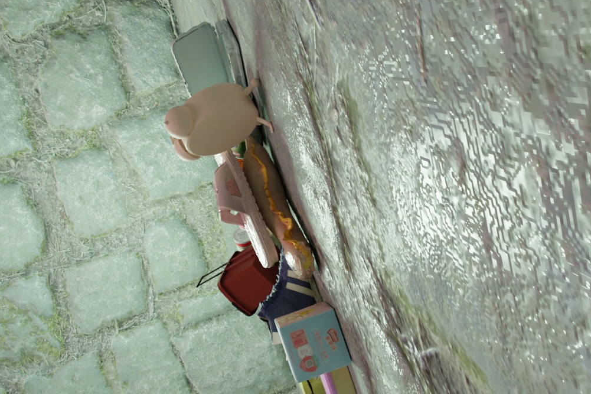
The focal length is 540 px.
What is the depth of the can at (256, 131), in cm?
100.2
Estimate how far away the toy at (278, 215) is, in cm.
92.3
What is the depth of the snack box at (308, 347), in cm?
88.8
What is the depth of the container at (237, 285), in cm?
128.2
